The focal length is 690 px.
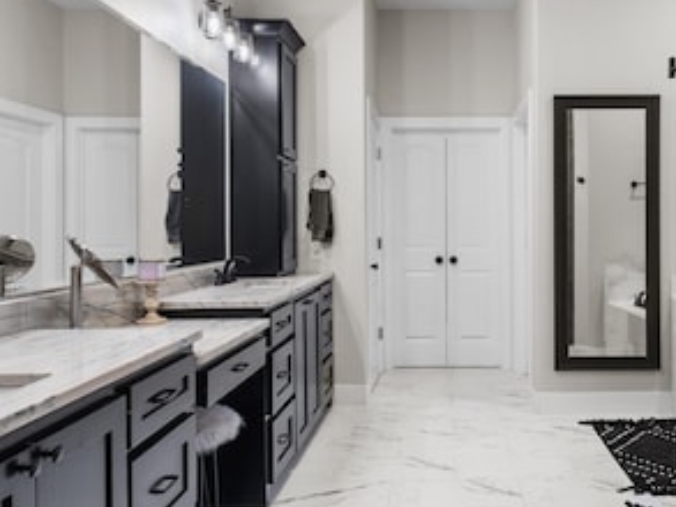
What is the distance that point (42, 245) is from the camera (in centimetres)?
239

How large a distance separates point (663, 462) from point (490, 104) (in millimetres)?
3156

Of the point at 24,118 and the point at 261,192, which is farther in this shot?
the point at 261,192

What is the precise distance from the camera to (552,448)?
3580mm

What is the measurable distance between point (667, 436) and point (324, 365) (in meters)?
2.04

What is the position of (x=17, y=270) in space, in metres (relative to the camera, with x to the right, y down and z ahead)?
(-0.95, 0.05, 2.26)

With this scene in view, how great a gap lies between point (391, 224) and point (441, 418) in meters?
1.95

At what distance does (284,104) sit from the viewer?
14.0 ft

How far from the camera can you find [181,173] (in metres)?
3.39

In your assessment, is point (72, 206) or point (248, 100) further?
point (248, 100)

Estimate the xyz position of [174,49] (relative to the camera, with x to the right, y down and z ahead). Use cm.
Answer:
(-74, -96, 336)

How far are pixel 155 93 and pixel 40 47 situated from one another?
800 mm

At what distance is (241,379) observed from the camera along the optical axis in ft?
8.56

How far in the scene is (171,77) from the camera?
3.34m

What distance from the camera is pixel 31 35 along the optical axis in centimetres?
229

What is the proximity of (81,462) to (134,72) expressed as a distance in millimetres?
1875

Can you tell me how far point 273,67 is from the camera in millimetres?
4196

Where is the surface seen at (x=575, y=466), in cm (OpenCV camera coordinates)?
(118, 106, 329)

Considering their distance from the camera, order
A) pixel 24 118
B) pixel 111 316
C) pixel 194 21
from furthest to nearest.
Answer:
pixel 194 21 > pixel 111 316 > pixel 24 118

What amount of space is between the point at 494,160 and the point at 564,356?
6.36 feet

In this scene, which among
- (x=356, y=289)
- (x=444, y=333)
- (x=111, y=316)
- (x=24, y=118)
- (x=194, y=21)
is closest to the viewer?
(x=24, y=118)

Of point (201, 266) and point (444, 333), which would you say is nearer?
point (201, 266)

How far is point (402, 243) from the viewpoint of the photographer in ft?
18.8
